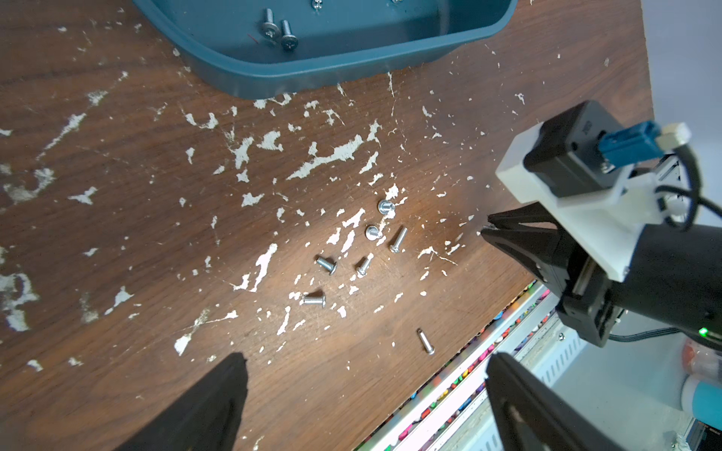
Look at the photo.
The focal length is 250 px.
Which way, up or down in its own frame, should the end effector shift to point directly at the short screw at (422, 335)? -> Down
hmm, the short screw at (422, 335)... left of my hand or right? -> Right
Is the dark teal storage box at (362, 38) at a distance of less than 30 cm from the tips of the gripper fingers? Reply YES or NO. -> YES
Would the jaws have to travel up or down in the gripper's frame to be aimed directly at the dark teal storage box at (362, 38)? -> Up
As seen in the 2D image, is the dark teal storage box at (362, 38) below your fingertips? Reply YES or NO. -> NO
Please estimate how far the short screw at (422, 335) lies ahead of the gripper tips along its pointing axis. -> 0.106 m
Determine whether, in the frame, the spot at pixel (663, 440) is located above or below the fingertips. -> Below
